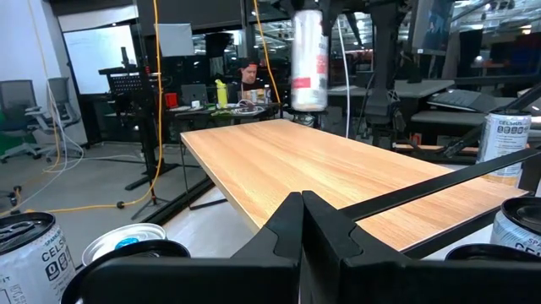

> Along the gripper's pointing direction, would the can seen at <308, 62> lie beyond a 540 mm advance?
Nope.
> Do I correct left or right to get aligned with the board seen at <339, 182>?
Right.
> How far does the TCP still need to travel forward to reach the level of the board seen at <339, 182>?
116 mm.
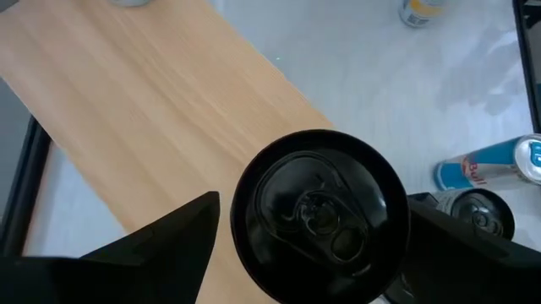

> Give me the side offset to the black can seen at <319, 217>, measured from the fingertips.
Right 5 mm.
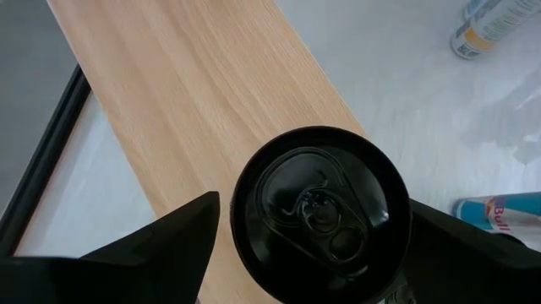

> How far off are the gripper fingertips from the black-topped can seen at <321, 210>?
22 mm.
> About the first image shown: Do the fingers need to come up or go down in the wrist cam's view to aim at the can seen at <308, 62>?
Up.
